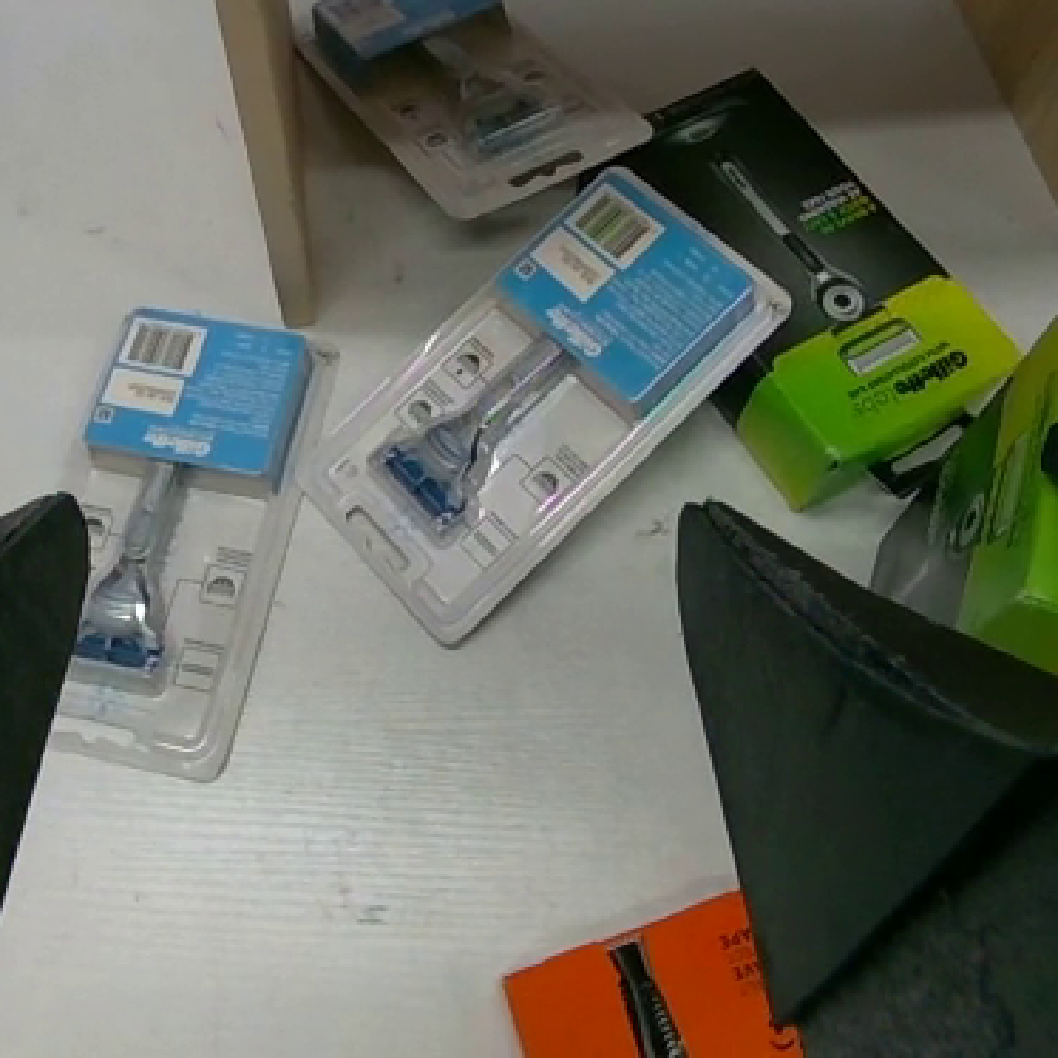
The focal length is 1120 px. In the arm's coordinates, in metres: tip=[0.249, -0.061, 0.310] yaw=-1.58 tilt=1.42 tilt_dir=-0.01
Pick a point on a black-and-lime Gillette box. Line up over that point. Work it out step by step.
Black-and-lime Gillette box: at (886, 355)
Spot straight below the gripper: (415, 854)
Offset right in the picture ~ 0.186 m
Offset up in the picture ~ 0.182 m
Picture right, in the arm's axes = (cos(yaw), sin(yaw)) = (cos(-1.58), sin(-1.58)) = (-0.009, -1.000)
Picture up, in the arm's axes = (-sin(yaw), cos(yaw)) = (1.000, -0.009)
Move = offset right * picture right + offset up * picture up = 0.186 * (-0.009, -1.000) + 0.182 * (1.000, -0.009) = (0.180, -0.188) m
Target = tip + move = (0.249, -0.061) + (0.180, -0.188) = (0.429, -0.249) m
Length of the move = sqrt(0.180**2 + (-0.188)**2) = 0.260 m
Lined up before moving (within 0.02 m)? 0.260 >= 0.02, so no
